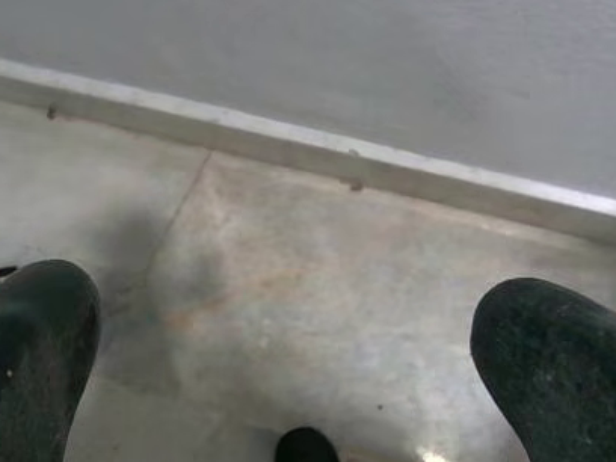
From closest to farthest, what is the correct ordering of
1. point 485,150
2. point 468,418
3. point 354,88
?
point 354,88, point 485,150, point 468,418

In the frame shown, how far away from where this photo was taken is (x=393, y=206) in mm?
698

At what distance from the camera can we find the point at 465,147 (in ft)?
1.880

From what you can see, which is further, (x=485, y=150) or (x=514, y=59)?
(x=485, y=150)

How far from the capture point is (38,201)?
733 mm

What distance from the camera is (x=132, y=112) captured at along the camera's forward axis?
0.668 metres

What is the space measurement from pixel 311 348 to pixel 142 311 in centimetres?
19.8

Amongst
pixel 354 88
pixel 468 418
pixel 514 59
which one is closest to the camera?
pixel 514 59

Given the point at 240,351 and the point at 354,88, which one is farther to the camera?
the point at 240,351

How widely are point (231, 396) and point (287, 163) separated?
26.9cm

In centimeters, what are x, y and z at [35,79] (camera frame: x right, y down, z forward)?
(-31.3, -17.4, 67.2)

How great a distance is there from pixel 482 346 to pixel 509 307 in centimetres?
1.2

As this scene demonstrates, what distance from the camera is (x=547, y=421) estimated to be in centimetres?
8.5

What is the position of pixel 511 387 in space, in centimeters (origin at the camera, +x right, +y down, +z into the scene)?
(3.1, 2.4, 9.5)

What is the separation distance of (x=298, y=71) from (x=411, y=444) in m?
0.397

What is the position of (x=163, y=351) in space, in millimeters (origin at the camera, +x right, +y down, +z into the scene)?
(-164, 137, 673)

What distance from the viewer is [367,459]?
0.639 metres

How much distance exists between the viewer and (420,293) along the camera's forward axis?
0.678 meters

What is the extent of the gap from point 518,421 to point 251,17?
0.410 m

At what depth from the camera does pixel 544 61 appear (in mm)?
423

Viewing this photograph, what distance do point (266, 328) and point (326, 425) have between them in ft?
0.400

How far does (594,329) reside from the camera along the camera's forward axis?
3.12 inches

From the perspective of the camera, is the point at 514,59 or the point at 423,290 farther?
the point at 423,290
